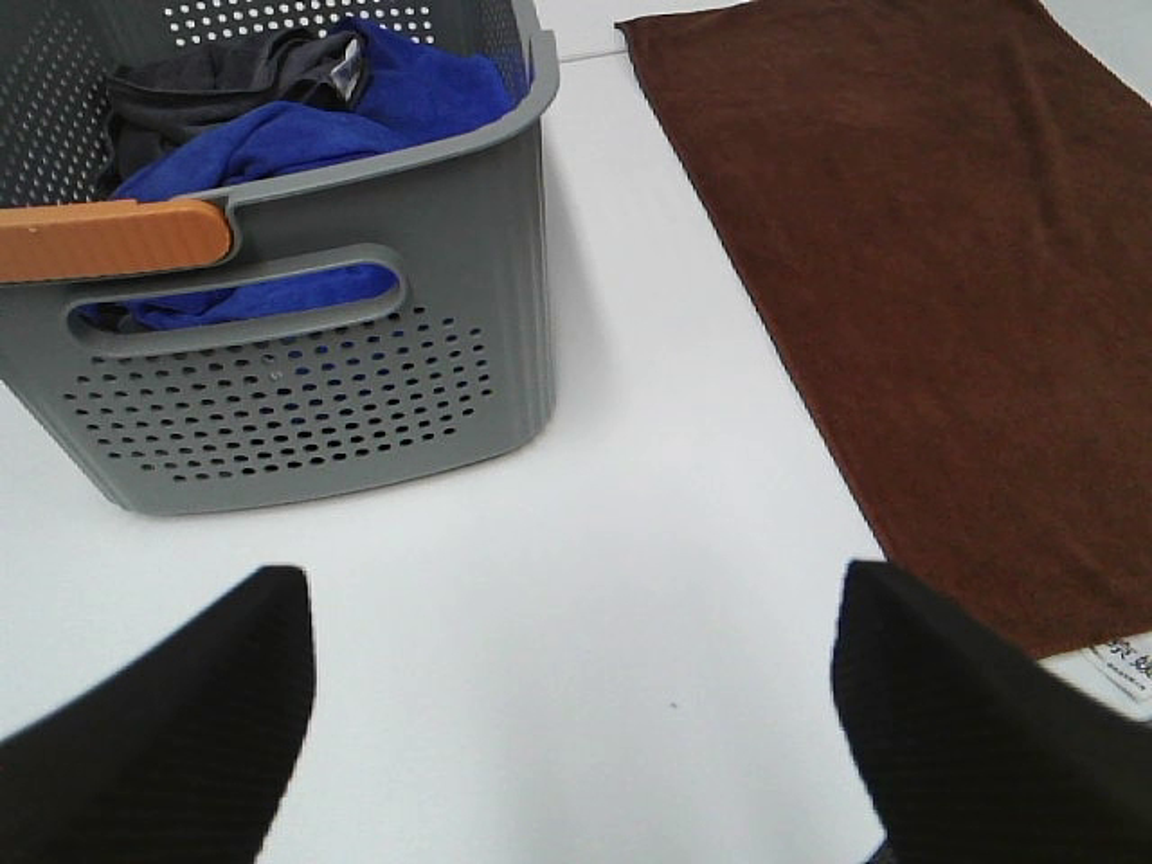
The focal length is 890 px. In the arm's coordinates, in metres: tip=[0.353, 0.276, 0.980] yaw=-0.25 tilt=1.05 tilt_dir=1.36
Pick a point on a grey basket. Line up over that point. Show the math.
Grey basket: pixel (362, 360)
Where the gripper would land: below the image
Offset right in the image ≈ -0.091 m
Offset up in the image ≈ 0.188 m
Image right, in the arm's axes = (cos(yaw), sin(yaw)) = (cos(-0.25), sin(-0.25)) = (0.969, -0.247)
Image up, in the arm's axes = (-sin(yaw), cos(yaw)) = (0.247, 0.969)
Move = offset right × image right + offset up × image up = -0.091 × (0.969, -0.247) + 0.188 × (0.247, 0.969) = (-0.042, 0.205) m
Goal = tip + move = (0.353, 0.276) + (-0.042, 0.205) = (0.311, 0.481) m
Length of the move = √((-0.042)² + 0.205²) = 0.209 m
Lined up before the move (within 0.02 m)? 0.209 ≥ 0.02, so no
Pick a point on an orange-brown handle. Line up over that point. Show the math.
Orange-brown handle: pixel (108, 240)
Where the gripper would land: below the image
Offset right in the image ≈ -0.150 m
Offset up in the image ≈ 0.167 m
Image right, in the arm's axes = (cos(yaw), sin(yaw)) = (cos(-0.25), sin(-0.25)) = (0.969, -0.247)
Image up, in the arm's axes = (-sin(yaw), cos(yaw)) = (0.247, 0.969)
Move = offset right × image right + offset up × image up = -0.150 × (0.969, -0.247) + 0.167 × (0.247, 0.969) = (-0.104, 0.199) m
Goal = tip + move = (0.353, 0.276) + (-0.104, 0.199) = (0.249, 0.475) m
Length of the move = √((-0.104)² + 0.199²) = 0.225 m
Lined up before the move (within 0.02 m)? 0.225 ≥ 0.02, so no
